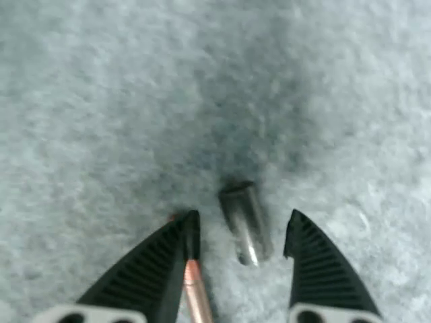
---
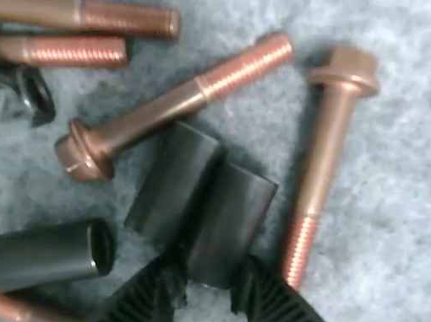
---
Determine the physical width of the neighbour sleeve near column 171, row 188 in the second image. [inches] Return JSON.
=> {"answer_in": 0.7}
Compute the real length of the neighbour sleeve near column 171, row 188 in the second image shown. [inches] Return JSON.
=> {"answer_in": 1.4}
